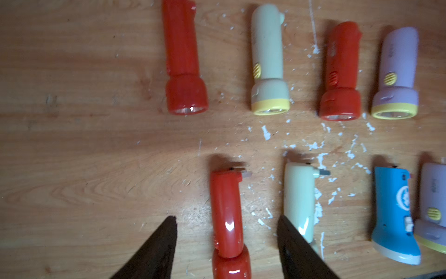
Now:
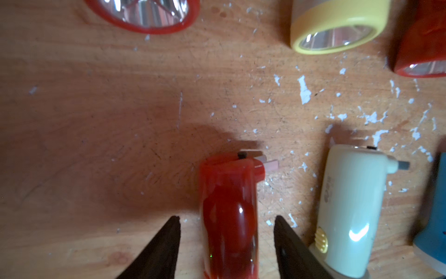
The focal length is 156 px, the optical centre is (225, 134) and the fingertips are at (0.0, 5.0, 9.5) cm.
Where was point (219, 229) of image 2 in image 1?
[219, 213]
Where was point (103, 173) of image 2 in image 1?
[163, 179]
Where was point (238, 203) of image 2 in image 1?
[228, 195]
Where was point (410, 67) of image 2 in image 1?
[324, 117]
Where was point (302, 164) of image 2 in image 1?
[270, 175]
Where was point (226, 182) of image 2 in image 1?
[221, 183]
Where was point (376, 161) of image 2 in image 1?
[305, 170]
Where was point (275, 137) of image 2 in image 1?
[251, 159]
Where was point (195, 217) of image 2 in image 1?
[208, 207]
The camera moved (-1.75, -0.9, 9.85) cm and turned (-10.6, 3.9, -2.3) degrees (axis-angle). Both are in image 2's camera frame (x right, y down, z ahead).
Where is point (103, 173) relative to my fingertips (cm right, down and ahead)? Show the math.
Match in image 1: (163, 179)
Lens distortion: small
With the camera's turn undone = (163, 179) rotated by (10.6, -3.9, 2.3) degrees = (152, 147)
Disparity in x = 152 − 103 = 49 px
Pixels from centre = 152 − 225 = -73 px
Depth = (focal length × move right − pixels from centre × move ahead) / disparity = (156 × (-1.75) − (-73) × 9.85) / 49 = (-273 − (-719.05)) / 49 = 446.05 / 49 = 9.1 cm
Right of the camera ≈ -7.1 cm
Down from the camera ≈ 2.1 cm
From the fingertips = (right, down, depth) − fingertips = (-7.1, 2.1, 9.1) − (0.0, 5.0, 9.5) = (-7.1, -2.9, -0.4) cm
Between the fingers? no
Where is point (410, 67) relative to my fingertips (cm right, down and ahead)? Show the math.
Match in image 1: (324, 117)
Lens distortion: small
With the camera's turn undone = (324, 117) rotated by (10.6, -3.9, 2.3) degrees = (314, 92)
Disparity in x = 314 − 410 = -96 px
Pixels from centre = 314 − 225 = 89 px
Depth = (focal length × move right − pixels from centre × move ahead) / disparity = (156 × (-1.75) − 89 × 9.85) / (-96) = (-273 − 876.65) / (-96) = -1149.65 / (-96) = 12.0 cm
Right of the camera ≈ 14.3 cm
Down from the camera ≈ -4.9 cm
From the fingertips = (right, down, depth) − fingertips = (14.3, -4.9, 12.0) − (0.0, 5.0, 9.5) = (14.3, -9.9, 2.5) cm
Between the fingers? no
